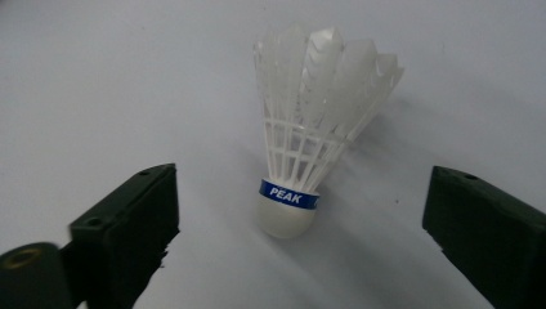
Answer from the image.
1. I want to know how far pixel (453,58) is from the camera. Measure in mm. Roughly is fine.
133mm
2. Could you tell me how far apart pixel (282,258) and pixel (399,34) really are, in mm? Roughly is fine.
126mm
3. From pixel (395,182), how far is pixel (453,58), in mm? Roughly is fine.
68mm
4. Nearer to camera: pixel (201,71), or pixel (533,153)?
pixel (533,153)
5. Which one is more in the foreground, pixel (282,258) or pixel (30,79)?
pixel (282,258)
